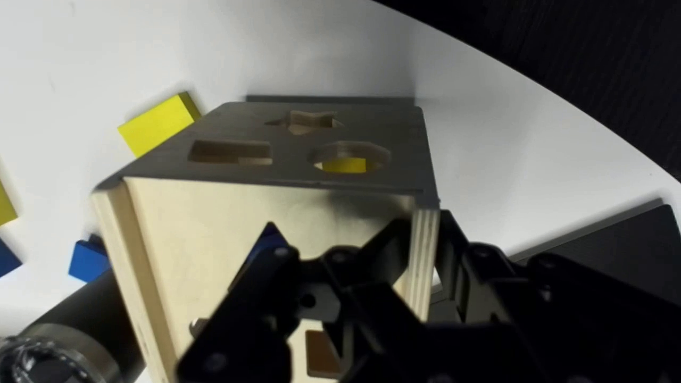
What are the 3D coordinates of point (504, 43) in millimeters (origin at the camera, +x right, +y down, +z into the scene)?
(399, -371, 969)

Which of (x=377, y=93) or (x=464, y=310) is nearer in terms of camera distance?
(x=464, y=310)

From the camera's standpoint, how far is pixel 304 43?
276 mm

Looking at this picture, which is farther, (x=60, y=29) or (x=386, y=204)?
(x=60, y=29)

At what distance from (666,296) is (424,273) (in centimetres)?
28.9

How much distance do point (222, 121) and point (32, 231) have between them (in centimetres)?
24.7

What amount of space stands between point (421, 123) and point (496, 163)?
8.8cm

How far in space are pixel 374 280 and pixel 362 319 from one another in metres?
0.017

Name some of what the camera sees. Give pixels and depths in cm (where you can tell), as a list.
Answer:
- yellow block (157, 125): 29.6 cm
- laptop-side wall (419, 287)

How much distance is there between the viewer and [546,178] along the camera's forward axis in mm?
293

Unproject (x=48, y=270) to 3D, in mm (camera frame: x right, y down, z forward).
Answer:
(-274, 72, 363)

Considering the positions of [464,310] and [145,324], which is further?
[145,324]

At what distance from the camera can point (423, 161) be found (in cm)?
18.4

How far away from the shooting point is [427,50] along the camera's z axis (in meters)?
0.270

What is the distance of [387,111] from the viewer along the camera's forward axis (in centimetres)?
26.4

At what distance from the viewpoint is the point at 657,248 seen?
0.304 metres

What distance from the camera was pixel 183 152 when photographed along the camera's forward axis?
0.191 meters

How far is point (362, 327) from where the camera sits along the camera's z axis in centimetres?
9.5
